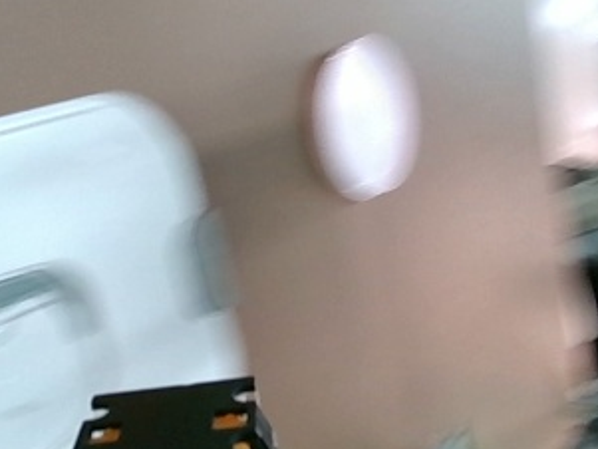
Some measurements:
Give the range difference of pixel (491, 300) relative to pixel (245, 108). ~0.488 m
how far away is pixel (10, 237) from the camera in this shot ~0.384 m
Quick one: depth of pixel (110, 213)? ~0.442 m
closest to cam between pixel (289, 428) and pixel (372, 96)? pixel (289, 428)
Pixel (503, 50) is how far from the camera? ~1.319 m
